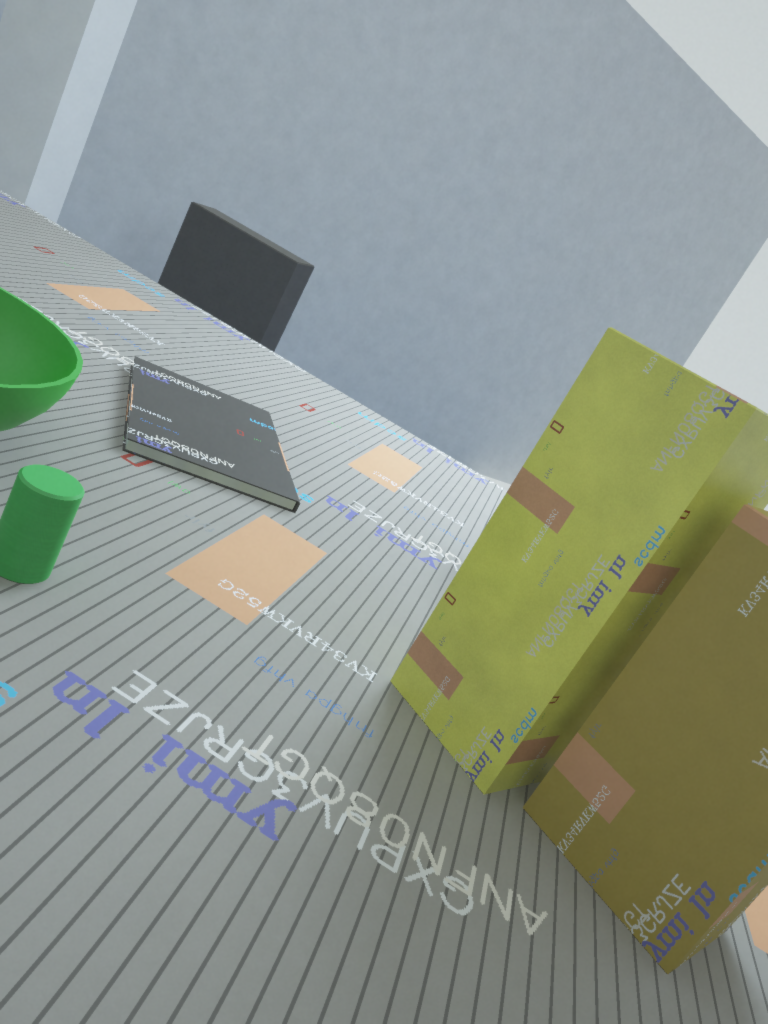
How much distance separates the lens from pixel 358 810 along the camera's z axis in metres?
0.313

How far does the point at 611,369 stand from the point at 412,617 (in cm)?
21.1

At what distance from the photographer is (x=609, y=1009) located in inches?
11.27

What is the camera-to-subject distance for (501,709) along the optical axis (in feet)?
1.189

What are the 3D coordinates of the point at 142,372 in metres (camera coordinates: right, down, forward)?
(-0.186, -0.108, 0.617)

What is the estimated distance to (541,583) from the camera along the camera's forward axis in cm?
35.6

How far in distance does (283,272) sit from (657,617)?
2373 millimetres

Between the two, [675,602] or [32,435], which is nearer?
[675,602]

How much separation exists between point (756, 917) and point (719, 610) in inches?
7.00

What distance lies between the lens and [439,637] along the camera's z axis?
39.2 cm

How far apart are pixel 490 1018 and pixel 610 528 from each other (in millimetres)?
185

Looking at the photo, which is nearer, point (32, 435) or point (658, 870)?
point (658, 870)

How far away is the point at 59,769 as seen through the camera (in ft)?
0.849

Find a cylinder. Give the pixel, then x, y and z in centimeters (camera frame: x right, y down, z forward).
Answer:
(37, 522), at (-13.9, 0.4, 32.0)

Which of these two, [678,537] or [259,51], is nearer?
[678,537]

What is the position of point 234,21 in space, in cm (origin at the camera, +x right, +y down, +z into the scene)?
(-59.1, -193.9, 316.1)

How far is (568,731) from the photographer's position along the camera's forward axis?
14.95 inches

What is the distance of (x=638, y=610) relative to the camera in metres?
0.345
